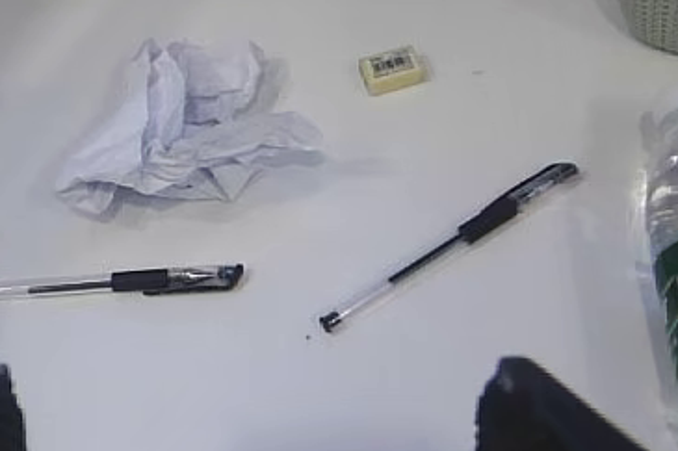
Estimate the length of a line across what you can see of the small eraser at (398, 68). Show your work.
Physical size ~ 3.6 cm
Opposite edges: (362, 79), (423, 62)
Apparent size = sqrt((423 - 362)**2 + (79 - 62)**2) = 63 px
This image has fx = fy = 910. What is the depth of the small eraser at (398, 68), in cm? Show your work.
Depth = focal length * physical size / apparent size = 910 * 3.6 / 63 = 52.0 cm
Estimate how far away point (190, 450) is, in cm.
41.0
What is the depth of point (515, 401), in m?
0.103
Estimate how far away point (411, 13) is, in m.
0.558
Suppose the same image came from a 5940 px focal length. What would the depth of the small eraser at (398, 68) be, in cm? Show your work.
Depth = focal length * physical size / apparent size = 5940 * 3.6 / 63 = 339.4 cm
